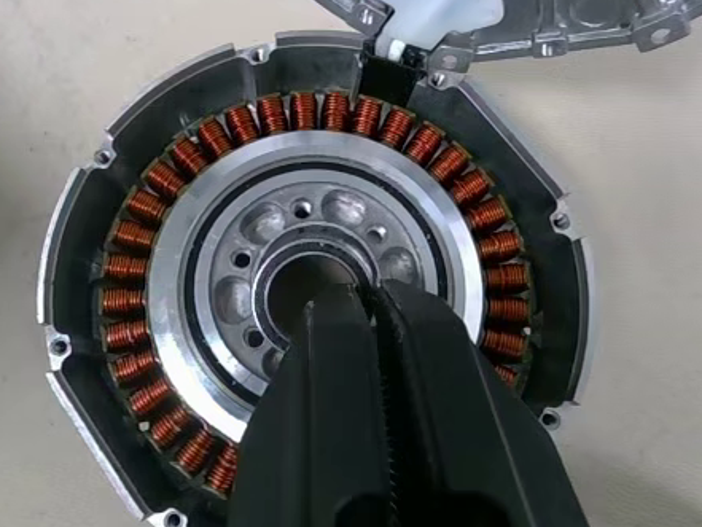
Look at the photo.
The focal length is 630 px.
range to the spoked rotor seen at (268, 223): 112 mm
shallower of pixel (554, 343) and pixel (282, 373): pixel (282, 373)
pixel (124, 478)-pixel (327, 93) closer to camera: pixel (124, 478)
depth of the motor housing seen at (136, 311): 109 mm
